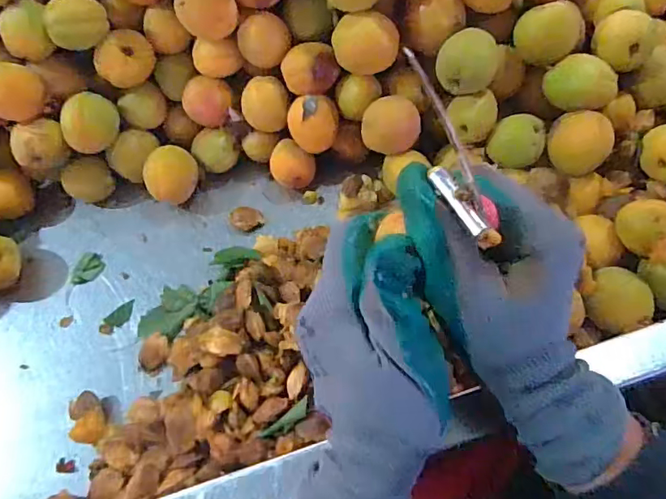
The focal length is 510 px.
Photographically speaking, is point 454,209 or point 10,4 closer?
point 454,209

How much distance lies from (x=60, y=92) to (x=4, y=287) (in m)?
0.16

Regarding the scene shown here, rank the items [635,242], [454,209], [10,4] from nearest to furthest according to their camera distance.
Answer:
[454,209] → [635,242] → [10,4]

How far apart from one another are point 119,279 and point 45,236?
8.3 centimetres

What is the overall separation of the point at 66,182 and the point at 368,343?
330 mm

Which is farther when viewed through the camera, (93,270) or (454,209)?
(93,270)

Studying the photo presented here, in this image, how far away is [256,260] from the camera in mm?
381

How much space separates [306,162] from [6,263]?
240mm

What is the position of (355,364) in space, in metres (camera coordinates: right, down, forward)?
(0.011, 0.050, 0.230)

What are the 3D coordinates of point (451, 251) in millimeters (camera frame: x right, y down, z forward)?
(49, 0, 210)

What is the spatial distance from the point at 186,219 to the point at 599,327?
0.32 meters

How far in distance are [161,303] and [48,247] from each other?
0.11 meters

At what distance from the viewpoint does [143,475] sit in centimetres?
33.4

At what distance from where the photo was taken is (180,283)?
407 mm

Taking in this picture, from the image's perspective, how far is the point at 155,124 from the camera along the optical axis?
1.409 ft

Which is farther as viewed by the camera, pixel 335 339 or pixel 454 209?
pixel 335 339

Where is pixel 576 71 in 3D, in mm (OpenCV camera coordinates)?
(173, -126, 346)

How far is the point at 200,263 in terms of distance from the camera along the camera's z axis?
412 millimetres

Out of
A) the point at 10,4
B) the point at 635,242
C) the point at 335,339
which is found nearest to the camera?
the point at 335,339

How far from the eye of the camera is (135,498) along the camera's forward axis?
330 mm

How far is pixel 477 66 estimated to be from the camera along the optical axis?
0.36 m

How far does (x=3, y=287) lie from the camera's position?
40.9 cm

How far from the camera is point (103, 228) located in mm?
435
